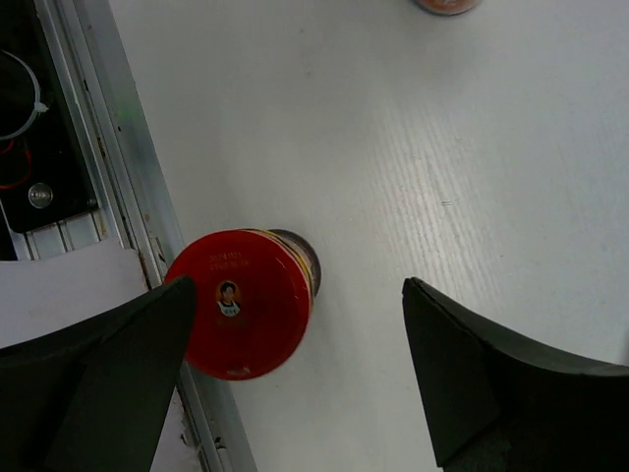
| the red-lidded jar located at (257, 277) lateral displacement (centimeters) | left by 2 |
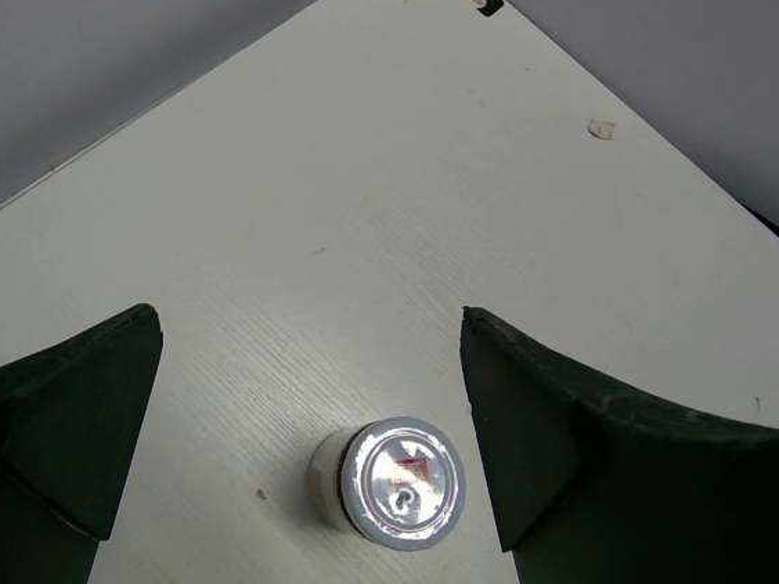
| the silver-lidded jar located at (388, 483) lateral displacement (centimeters) | right by 3 |
